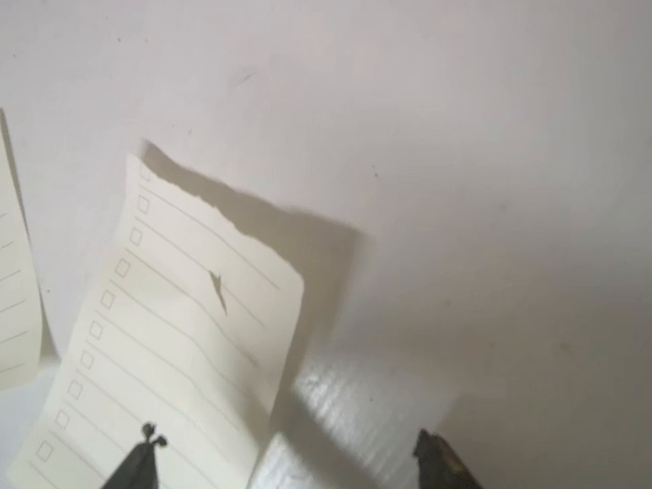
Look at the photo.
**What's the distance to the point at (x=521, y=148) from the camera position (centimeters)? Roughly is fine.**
10 centimeters

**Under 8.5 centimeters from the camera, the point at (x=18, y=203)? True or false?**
false

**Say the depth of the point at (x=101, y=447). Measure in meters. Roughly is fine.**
0.14 meters

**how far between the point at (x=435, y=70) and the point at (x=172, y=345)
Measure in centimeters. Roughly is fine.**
10 centimeters

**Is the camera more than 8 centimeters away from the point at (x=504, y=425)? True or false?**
true

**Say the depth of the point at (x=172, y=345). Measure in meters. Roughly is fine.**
0.13 meters

